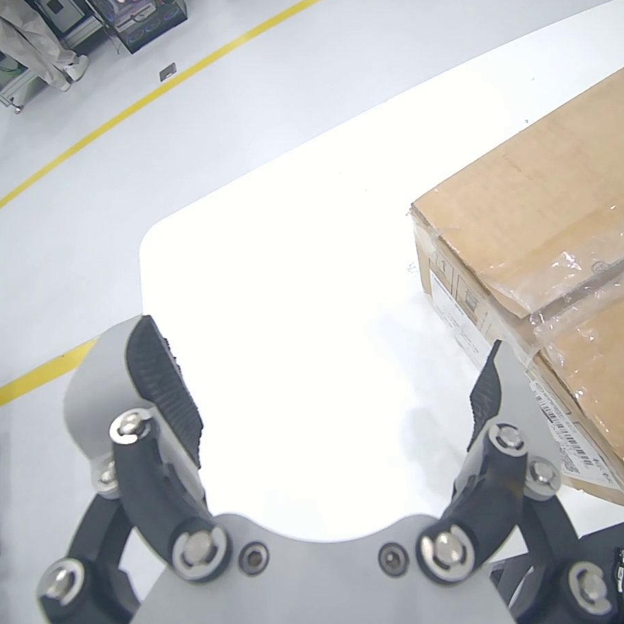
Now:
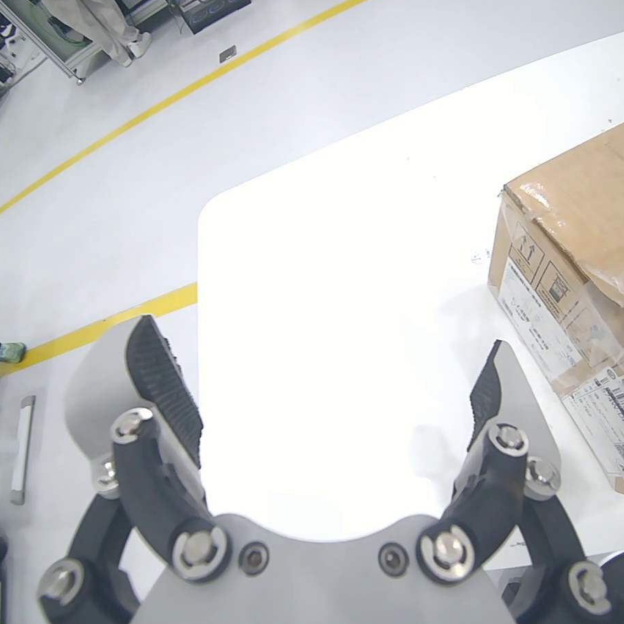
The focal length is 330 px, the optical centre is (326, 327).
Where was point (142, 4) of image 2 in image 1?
[76, 27]
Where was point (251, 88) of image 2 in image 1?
[195, 105]
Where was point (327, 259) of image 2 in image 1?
[269, 280]
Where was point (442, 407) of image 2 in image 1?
[390, 418]
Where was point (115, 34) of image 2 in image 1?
[50, 58]
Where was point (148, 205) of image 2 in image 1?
[99, 231]
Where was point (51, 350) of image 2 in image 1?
[10, 392]
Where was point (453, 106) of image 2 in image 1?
[378, 118]
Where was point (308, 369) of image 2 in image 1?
[260, 393]
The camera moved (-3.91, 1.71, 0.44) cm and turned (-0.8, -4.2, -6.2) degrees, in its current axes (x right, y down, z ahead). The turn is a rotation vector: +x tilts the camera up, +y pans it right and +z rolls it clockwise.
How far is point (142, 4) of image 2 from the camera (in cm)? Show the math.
Same point in image 1: (76, 27)
Lens distortion: too large to triangulate
Depth by eye ~ 225.7 cm
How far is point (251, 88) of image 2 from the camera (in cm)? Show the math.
Same point in image 1: (195, 105)
Lens distortion: too large to triangulate
Depth by eye ~ 172.4 cm
